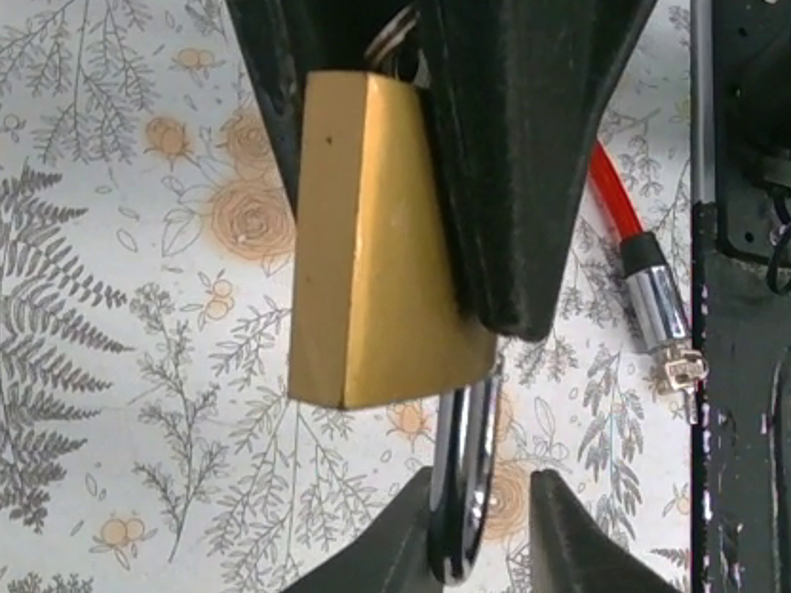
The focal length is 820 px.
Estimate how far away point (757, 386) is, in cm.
45.4
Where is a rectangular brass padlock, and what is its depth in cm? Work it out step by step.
Position in the image: (386, 348)
Edges: (392, 80), (392, 401)
Span in the image = 401 − 80 = 321 px
Real span ≈ 3.1 cm
Distance from the camera = focal length × real span ÷ span in the image = 820 × 3.1 ÷ 321 = 7.9 cm
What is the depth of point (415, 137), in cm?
7.8
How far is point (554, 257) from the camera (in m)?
0.09
